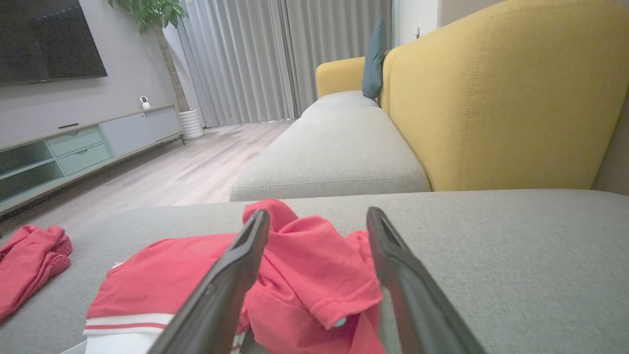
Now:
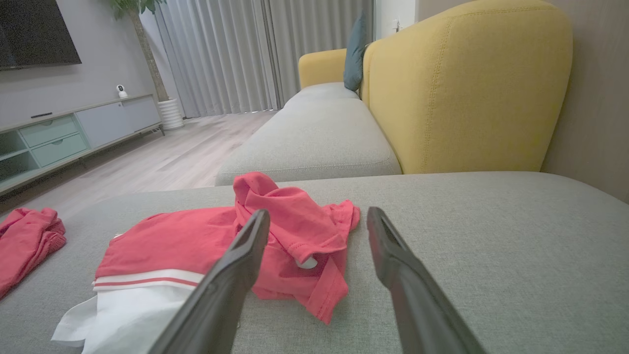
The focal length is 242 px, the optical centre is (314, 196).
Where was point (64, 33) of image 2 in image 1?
[91, 47]
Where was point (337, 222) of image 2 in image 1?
[366, 257]
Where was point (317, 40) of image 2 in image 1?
[335, 49]
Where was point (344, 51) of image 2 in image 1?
[362, 59]
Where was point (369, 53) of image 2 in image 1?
[390, 60]
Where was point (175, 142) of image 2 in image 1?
[194, 152]
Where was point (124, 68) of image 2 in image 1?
[148, 80]
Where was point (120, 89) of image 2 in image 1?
[143, 100]
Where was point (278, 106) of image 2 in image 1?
[295, 115]
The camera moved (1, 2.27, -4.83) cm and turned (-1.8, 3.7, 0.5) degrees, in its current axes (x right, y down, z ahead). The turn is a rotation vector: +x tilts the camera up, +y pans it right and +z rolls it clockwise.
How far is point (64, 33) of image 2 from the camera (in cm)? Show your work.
In image 1: (91, 47)
Lens distortion: too large to triangulate
Depth ≈ 204.8 cm
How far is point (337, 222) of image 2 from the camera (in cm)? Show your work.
In image 1: (366, 257)
Lens distortion: small
With the camera's turn undone = (366, 257) rotated by (1.8, -3.7, -0.5) degrees = (350, 248)
Parallax in y = 248 − 222 = 26 px
Pixels from centre = 248 − 196 = 52 px
Depth = (focal length × move down − pixels from centre × move ahead) ÷ parallax = (242 × 2.27 − 52 × (-4.83)) ÷ 26 = (549.34 − (-251.16)) ÷ 26 = 800.5 ÷ 26 = 30.8 cm
